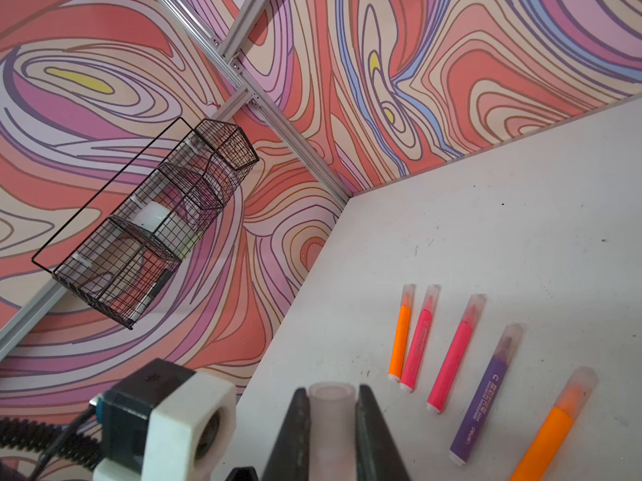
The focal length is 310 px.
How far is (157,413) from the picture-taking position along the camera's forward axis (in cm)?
12.7

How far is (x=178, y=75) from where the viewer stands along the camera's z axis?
68.6 cm

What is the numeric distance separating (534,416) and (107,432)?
1.047 feet

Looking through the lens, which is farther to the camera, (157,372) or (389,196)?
(389,196)

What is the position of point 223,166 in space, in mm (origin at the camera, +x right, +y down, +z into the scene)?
(-214, -154, 681)

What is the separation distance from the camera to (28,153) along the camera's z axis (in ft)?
1.758

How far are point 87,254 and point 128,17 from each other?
464mm

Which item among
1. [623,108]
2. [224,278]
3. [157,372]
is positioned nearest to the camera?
[157,372]

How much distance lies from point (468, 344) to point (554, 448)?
0.385ft

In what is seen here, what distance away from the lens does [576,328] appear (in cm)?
29.0

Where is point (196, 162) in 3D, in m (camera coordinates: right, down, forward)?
(-0.268, -0.158, 0.668)

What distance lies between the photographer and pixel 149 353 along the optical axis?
616mm

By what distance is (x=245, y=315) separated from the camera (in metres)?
0.727

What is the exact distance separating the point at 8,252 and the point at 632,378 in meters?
0.801

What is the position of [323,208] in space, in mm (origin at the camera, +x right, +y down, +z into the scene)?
(6, -86, 876)

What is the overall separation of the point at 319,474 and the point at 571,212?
0.416 meters

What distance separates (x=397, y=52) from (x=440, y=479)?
58.7cm

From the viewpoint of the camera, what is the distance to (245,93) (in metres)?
0.750

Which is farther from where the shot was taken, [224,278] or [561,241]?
[224,278]

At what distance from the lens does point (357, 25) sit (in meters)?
0.547

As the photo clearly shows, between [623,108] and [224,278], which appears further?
[224,278]

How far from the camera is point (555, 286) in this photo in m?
0.326

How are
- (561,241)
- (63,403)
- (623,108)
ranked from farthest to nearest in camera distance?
(63,403)
(623,108)
(561,241)
